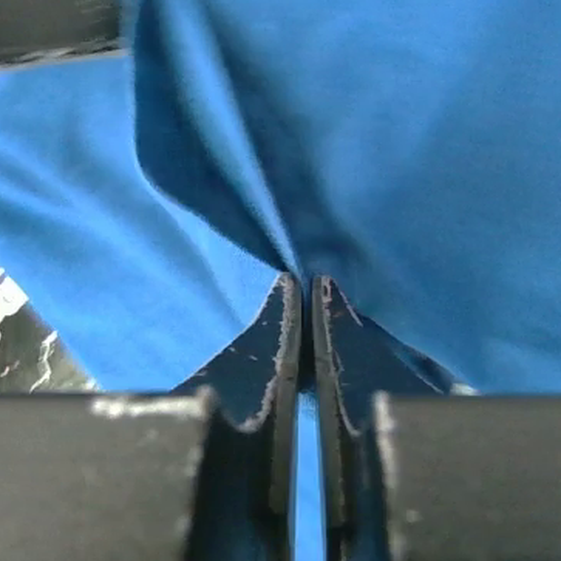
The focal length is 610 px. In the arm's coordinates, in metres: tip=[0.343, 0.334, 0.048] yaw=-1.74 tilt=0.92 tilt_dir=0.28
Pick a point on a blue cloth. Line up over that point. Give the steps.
Blue cloth: at (462, 112)
Going straight down, the gripper lands at: (341, 277)
Gap right in the image ≈ 0.033 m
Gap up in the image ≈ 0.043 m
Image right, in the arm's axes = (cos(yaw), sin(yaw)) = (cos(-1.74), sin(-1.74)) = (-0.168, -0.986)
Image up, in the arm's axes = (-sin(yaw), cos(yaw)) = (0.986, -0.168)
Move = gap right · image right + gap up · image up = 0.033 · (-0.168, -0.986) + 0.043 · (0.986, -0.168) = (0.037, -0.040) m
Target = tip + move = (0.343, 0.334) + (0.037, -0.040) = (0.380, 0.294) m
Distance to move = √(0.037² + (-0.040)²) = 0.054 m
Lined up already (within 0.02 m)? 0.054 ≥ 0.02, so no
